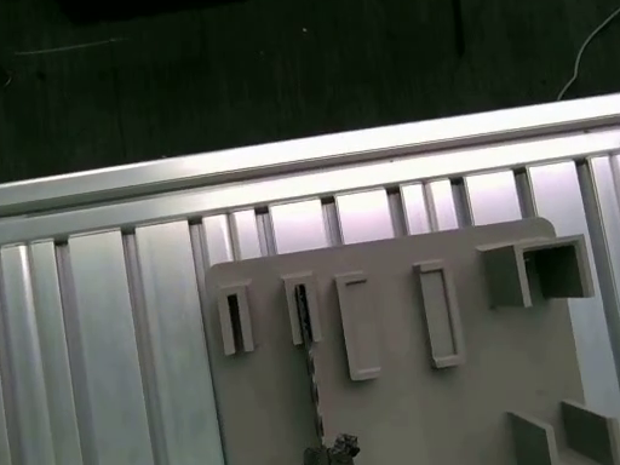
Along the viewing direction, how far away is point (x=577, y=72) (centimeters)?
119.1 centimeters

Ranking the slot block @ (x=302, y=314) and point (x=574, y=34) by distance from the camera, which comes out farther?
Point (x=574, y=34)

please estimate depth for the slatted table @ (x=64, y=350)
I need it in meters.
0.264 meters

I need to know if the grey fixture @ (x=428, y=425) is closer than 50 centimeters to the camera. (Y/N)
Y

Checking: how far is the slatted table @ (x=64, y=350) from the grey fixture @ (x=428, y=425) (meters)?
0.211 meters

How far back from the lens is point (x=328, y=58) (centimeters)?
114.0 centimeters

